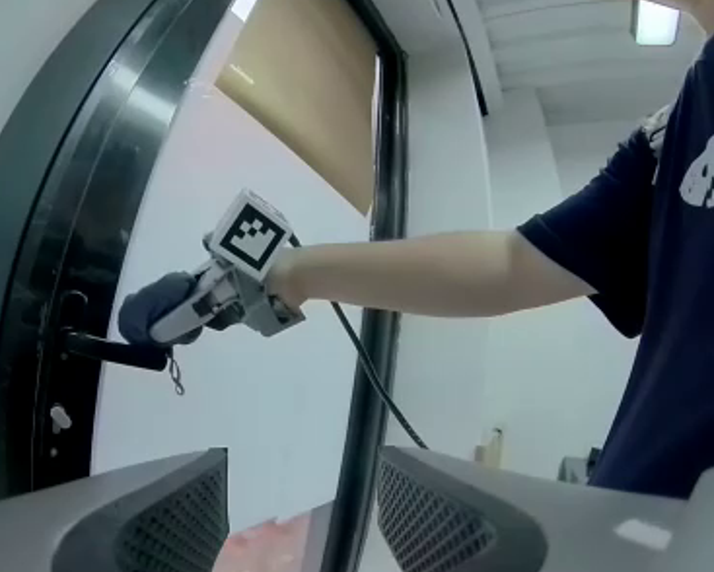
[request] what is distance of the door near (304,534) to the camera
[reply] approx. 66.1 centimetres
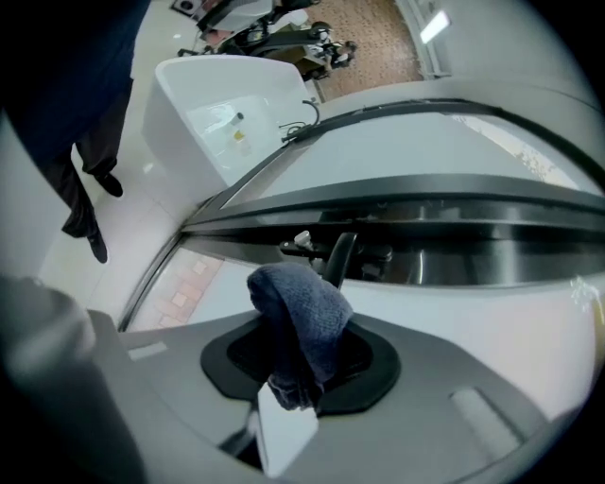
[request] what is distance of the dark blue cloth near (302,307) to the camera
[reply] approx. 7.9 centimetres
